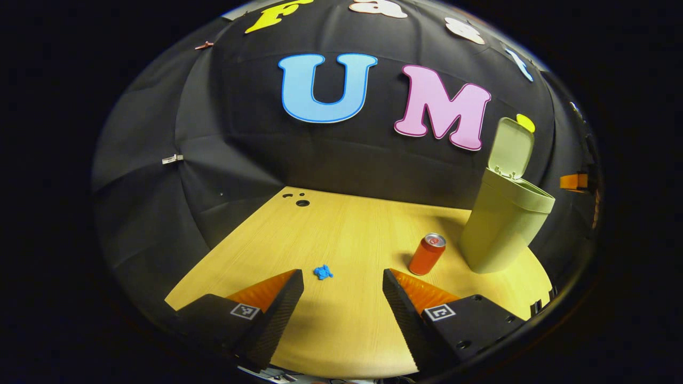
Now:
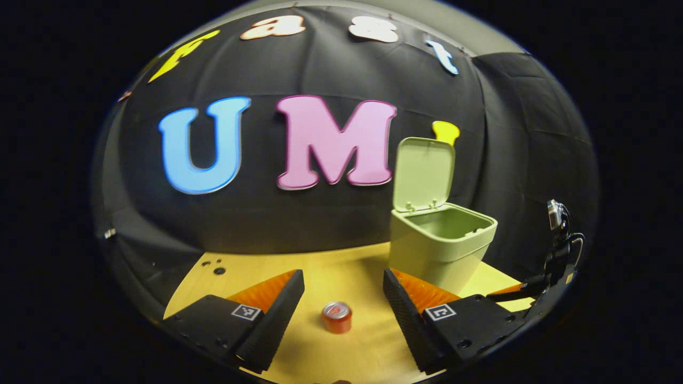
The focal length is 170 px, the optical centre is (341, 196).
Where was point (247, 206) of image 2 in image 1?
[357, 143]
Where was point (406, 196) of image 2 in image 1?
[497, 160]
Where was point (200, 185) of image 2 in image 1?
[318, 116]
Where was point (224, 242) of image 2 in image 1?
[313, 177]
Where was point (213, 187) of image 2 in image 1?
[332, 119]
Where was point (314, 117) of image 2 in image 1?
[431, 84]
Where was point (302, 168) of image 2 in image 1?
[416, 120]
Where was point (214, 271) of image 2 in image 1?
[297, 202]
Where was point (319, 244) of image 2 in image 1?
[406, 193]
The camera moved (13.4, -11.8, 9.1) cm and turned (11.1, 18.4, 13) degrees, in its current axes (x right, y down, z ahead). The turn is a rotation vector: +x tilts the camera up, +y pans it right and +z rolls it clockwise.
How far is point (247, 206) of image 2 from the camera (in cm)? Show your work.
In image 1: (357, 143)
Lens distortion: too large to triangulate
Estimated depth ≈ 48.1 cm
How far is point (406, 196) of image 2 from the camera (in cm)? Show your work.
In image 1: (497, 160)
Lens distortion: too large to triangulate
Estimated depth ≈ 37.3 cm
